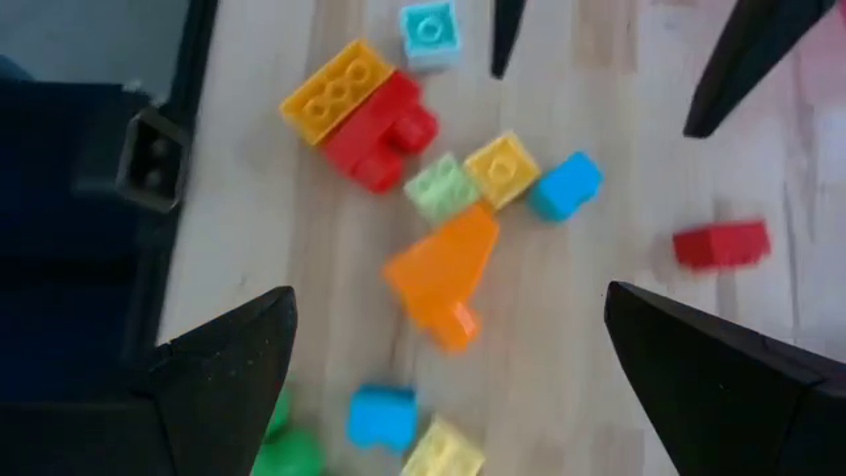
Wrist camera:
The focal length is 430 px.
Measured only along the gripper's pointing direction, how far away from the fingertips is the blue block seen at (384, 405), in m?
Roughly 0.069 m.
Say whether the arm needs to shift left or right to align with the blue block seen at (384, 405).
Left.
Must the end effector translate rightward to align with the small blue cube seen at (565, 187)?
Yep.
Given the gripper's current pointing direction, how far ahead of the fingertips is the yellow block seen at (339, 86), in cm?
Roughly 16.8 cm.
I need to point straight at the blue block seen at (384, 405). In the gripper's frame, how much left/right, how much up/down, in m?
0.029 m left, then 0.093 m down.
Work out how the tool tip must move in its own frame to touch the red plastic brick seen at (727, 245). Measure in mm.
148 mm right, then 26 mm down, then 110 mm forward.
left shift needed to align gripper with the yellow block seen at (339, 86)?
Yep.
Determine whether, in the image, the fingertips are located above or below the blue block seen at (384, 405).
Above.
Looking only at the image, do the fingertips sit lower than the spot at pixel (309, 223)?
Yep.
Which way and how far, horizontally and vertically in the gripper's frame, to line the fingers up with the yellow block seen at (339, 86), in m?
0.059 m left, then 0.049 m up.
